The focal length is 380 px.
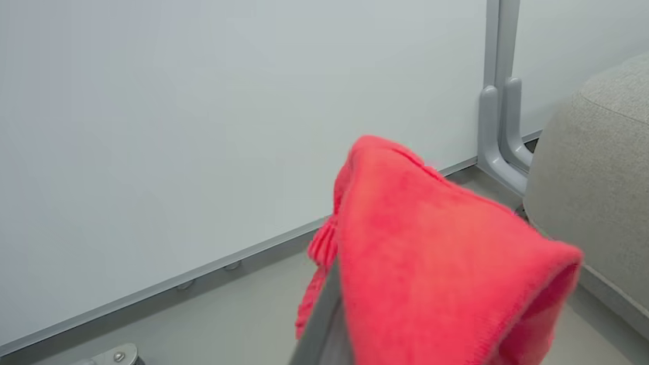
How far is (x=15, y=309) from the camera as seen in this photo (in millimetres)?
596

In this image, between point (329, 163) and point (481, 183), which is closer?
point (329, 163)

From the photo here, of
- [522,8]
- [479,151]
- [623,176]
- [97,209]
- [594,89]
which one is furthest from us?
[479,151]

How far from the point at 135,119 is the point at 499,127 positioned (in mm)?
666

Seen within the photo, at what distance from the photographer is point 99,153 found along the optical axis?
52.9 cm

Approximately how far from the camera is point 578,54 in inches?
29.65

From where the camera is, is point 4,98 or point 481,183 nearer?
point 4,98

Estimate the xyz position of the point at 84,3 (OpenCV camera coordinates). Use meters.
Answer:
(-0.263, -0.198, 0.444)

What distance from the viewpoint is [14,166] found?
503 millimetres

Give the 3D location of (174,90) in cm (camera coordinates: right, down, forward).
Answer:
(-19.3, -12.1, 52.2)

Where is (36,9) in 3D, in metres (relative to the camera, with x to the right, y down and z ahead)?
(-0.306, -0.185, 0.432)

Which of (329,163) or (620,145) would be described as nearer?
(620,145)

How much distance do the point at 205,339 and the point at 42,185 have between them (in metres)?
0.328

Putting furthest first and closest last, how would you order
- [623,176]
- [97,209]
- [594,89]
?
[97,209], [594,89], [623,176]

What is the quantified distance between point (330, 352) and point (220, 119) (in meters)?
0.531

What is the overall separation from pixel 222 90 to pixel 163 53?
0.082 metres

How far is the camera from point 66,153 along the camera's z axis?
1.693 ft

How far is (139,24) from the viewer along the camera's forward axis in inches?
18.60

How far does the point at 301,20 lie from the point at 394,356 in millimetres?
534

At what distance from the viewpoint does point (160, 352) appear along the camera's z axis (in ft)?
2.120

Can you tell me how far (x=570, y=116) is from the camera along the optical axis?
45.8 cm

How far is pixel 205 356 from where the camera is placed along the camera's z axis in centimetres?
62.2

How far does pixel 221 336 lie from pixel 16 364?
354mm
